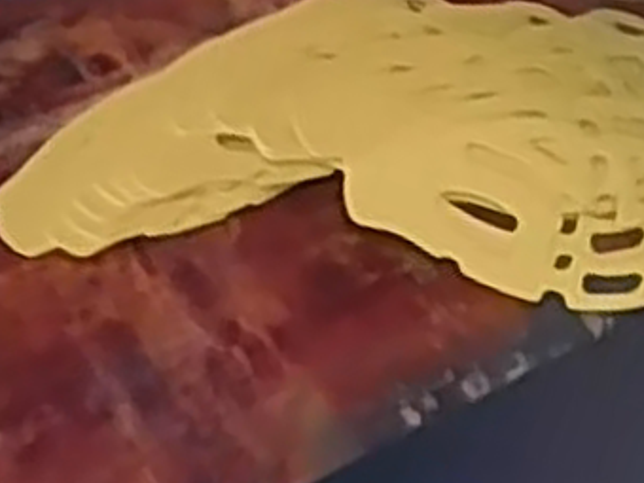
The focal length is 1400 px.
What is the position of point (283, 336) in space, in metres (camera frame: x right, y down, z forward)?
(-0.019, 0.046, 0.693)

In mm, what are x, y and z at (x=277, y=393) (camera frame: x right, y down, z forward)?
(-21, 72, 674)

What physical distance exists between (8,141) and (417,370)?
25.6cm

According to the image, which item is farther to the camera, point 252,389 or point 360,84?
point 360,84

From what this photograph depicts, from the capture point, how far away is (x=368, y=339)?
692 millimetres

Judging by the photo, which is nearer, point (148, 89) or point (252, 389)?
point (252, 389)

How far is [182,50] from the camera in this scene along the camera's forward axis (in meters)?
0.808

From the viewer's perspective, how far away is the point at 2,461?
0.658m

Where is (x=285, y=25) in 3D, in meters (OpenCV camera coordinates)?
(-0.021, -0.124, 0.800)

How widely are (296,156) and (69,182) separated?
118 millimetres

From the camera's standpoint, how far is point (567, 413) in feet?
2.199

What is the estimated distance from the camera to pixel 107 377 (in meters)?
0.676

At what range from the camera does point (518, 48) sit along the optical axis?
77.7cm

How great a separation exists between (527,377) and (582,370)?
2.8cm

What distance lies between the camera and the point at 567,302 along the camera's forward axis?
0.704 m

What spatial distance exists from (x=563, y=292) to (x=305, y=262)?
13.2 cm

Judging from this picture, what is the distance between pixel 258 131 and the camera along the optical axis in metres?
0.738

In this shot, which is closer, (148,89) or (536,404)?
(536,404)

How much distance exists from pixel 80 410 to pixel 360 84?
8.95 inches

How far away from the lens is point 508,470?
25.69 inches

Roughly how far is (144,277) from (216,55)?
144mm
